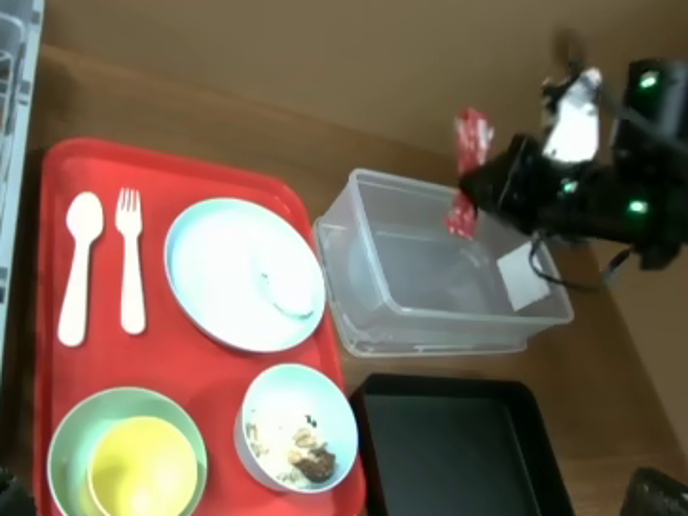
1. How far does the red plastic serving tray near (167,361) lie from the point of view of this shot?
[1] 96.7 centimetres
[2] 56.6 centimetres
[2] 56.6 centimetres
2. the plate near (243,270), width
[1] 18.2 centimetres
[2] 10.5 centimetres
[1] 18.2 centimetres
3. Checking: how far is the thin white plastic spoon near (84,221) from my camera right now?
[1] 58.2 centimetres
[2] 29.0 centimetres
[1] 58.2 centimetres
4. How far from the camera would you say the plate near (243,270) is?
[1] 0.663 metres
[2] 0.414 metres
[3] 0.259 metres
[1] 0.663 metres
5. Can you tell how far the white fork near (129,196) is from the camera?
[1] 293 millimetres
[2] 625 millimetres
[2] 625 millimetres
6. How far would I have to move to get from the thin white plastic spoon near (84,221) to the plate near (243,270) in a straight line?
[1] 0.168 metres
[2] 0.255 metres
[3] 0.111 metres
[1] 0.168 metres
